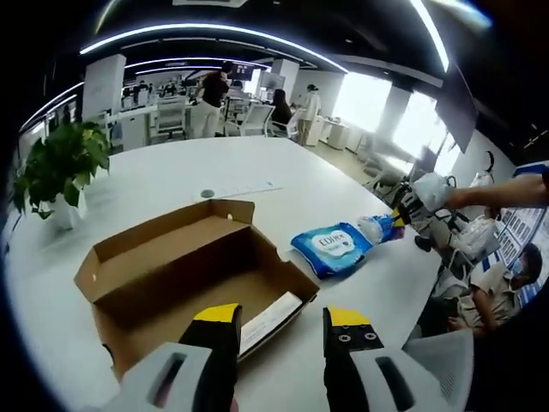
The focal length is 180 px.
Give me the range from the camera to the white paper slip at (270, 311). 0.22 meters
I need to know if the white table at (171, 184) is closer than 0.7 meters to the camera. yep
Estimate depth: the surface at (192, 116). 2.11 meters
How far does the camera sit from the open brown shoe box at (184, 279)? 0.24 meters
Depth ordering question: the surface at (192, 105) in front of the blue wet-wipe pack at (331, 247) relative to the camera? nope
